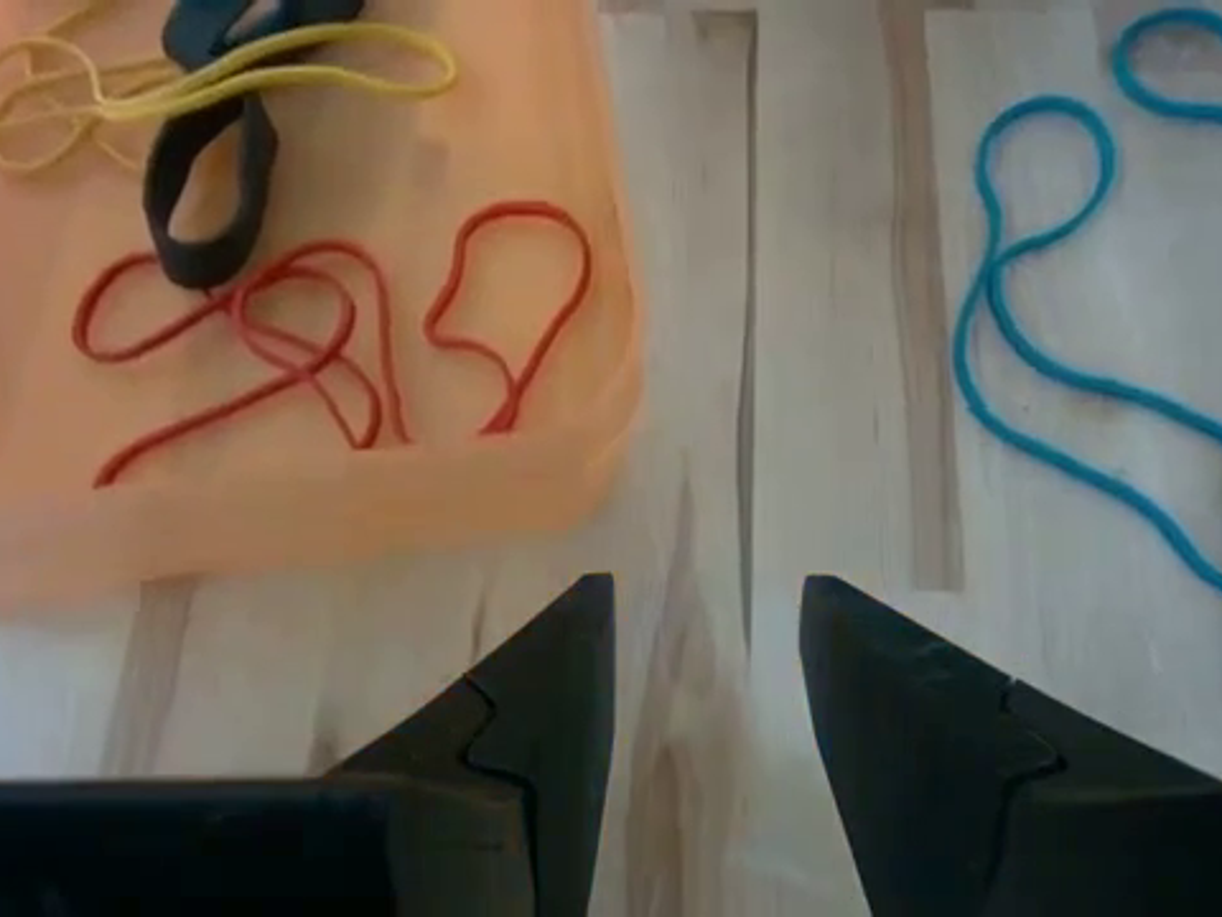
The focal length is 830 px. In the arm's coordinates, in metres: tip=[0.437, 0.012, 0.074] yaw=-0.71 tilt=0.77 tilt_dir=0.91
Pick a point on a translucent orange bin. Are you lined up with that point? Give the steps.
Translucent orange bin: pixel (14, 444)
Spot straight below the gripper: (703, 686)
Error right in the image ≈ -0.157 m
Error up in the image ≈ 0.056 m
Image right, in the arm's axes = (cos(yaw), sin(yaw)) = (cos(-0.71), sin(-0.71)) = (0.758, -0.652)
Image up, in the arm's axes = (-sin(yaw), cos(yaw)) = (0.652, 0.758)
Move = error right × image right + error up × image up = -0.157 × (0.758, -0.652) + 0.056 × (0.652, 0.758) = (-0.082, 0.145) m
Target = tip + move = (0.437, 0.012) + (-0.082, 0.145) = (0.355, 0.157) m
Distance to move = √((-0.082)² + 0.145²) = 0.167 m
Lined up (within 0.02 m)? 0.167 ≥ 0.02, so no
